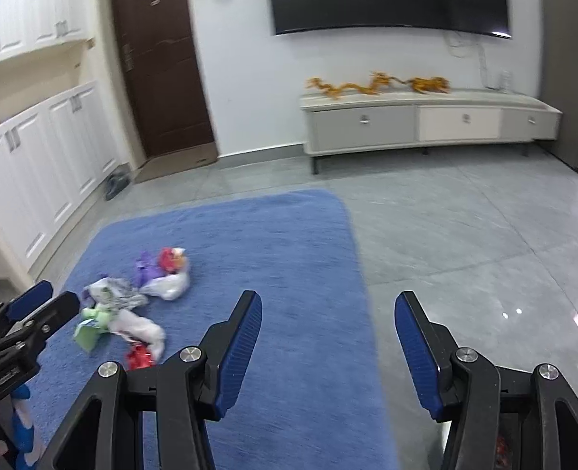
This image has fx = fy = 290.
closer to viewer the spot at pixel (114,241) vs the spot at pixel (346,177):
the spot at pixel (114,241)
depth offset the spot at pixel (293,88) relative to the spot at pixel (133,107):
-0.69 m
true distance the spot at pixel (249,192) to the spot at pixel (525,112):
1.82 m
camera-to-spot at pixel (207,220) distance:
0.56 m
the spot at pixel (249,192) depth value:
1.62 m
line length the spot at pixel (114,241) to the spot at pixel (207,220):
0.24 m
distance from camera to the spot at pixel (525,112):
1.30 m
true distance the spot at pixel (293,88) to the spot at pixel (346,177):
0.64 m
